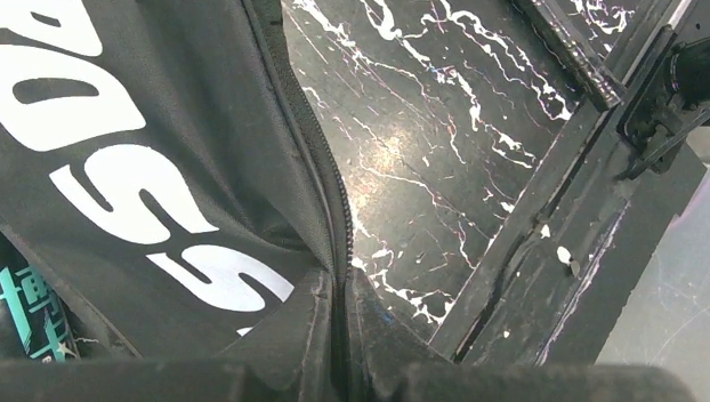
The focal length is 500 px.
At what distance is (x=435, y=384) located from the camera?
32mm

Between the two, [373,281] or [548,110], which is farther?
[548,110]

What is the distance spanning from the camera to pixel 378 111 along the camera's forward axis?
389 mm

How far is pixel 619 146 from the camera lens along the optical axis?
476 mm

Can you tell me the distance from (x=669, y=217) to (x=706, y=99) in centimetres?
11.5

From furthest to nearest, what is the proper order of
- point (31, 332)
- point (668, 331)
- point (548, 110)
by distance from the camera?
point (668, 331) → point (548, 110) → point (31, 332)

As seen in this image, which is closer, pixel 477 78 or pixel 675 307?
pixel 477 78

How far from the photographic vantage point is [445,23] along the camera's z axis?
41.3cm

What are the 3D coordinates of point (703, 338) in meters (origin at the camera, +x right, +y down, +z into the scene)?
(0.358, 0.141, 0.505)

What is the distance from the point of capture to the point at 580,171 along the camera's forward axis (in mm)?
460

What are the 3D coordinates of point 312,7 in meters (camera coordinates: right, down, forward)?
(-0.032, -0.144, 0.373)

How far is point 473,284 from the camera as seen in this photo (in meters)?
0.42

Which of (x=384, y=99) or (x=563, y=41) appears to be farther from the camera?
(x=563, y=41)

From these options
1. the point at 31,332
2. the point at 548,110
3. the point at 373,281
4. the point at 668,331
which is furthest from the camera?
the point at 668,331

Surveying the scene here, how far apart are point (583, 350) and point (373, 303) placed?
1.353ft

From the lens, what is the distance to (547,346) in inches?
17.06

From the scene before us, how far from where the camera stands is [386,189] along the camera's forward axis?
0.39 m

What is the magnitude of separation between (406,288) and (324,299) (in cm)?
28.9

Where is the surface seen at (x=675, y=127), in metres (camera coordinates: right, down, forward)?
(0.311, -0.071, 0.486)

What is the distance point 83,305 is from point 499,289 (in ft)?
1.05

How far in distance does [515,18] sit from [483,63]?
0.177 feet

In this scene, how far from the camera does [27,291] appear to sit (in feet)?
0.84

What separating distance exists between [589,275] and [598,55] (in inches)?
8.01
